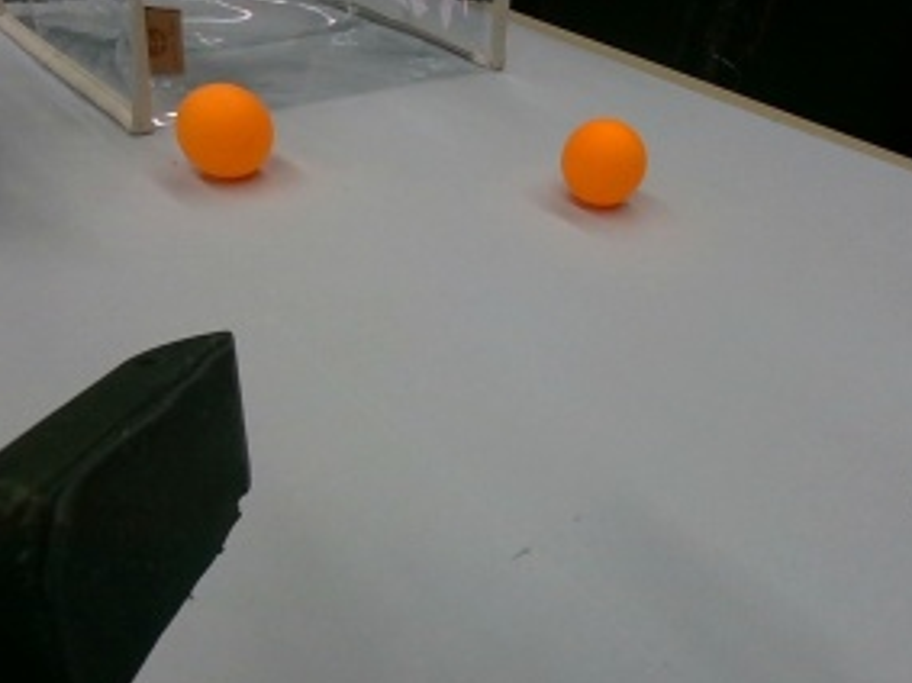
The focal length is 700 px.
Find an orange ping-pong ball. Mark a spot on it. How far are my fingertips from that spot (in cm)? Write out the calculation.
Where the fingertips would meet: pixel (579, 355), depth ≈ 11.2 cm
Orange ping-pong ball: pixel (223, 127), depth ≈ 29.1 cm
Forward = object depth − fingertip depth = 29.1 − 11.2 = 17.9 cm
Right of the fingertips ≈ -13.4 cm
Down from the fingertips ≈ -8.5 cm
Total distance = √(forward² + right² + down²) = √(17.9² + (-13.4)² + (-8.5)²) = 23.9 cm
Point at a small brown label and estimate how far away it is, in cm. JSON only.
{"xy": [162, 17], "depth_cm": 32.3}
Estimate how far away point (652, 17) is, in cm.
159.7
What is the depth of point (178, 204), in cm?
29.3
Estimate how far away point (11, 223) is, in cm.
26.6
